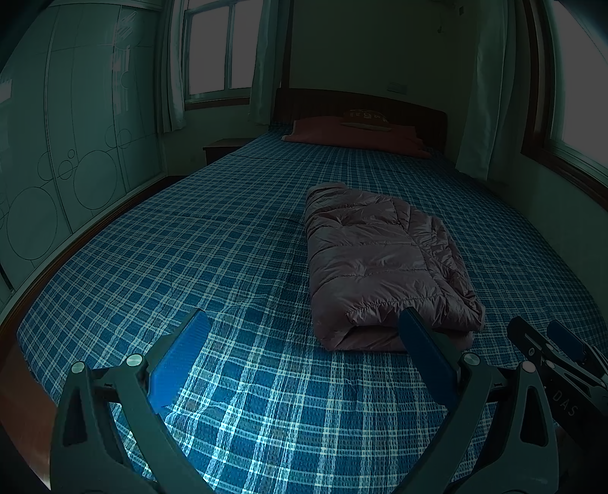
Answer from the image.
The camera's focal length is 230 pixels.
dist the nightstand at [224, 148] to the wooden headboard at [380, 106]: 135.5 cm
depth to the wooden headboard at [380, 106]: 164.5 cm
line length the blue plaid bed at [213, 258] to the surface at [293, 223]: 20.8 cm
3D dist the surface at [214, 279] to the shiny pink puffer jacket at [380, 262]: 27.0 cm
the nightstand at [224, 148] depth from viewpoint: 173.2 cm
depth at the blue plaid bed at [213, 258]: 42.2 cm
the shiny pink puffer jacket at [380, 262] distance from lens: 31.6 cm
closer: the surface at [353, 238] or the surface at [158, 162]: the surface at [353, 238]
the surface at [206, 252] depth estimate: 43.3 cm
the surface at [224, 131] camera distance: 198.9 cm
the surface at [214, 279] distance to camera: 37.7 cm
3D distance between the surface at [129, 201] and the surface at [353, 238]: 237.8 cm
